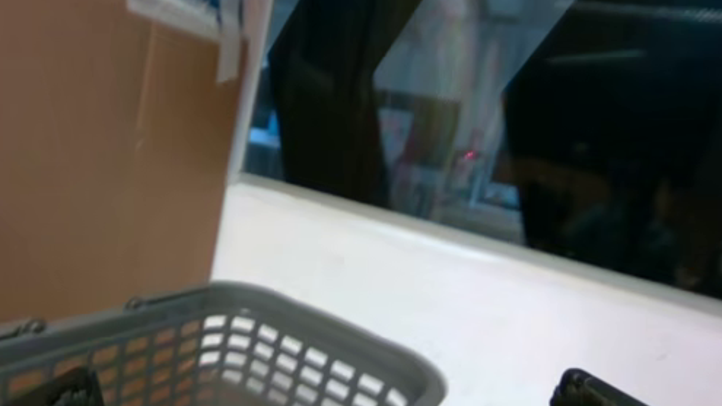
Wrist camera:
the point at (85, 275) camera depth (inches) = 23.1
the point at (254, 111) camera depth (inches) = 33.4
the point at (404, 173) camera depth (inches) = 30.3
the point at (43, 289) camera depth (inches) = 21.0
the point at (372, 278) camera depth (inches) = 30.0
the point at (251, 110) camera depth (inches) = 32.9
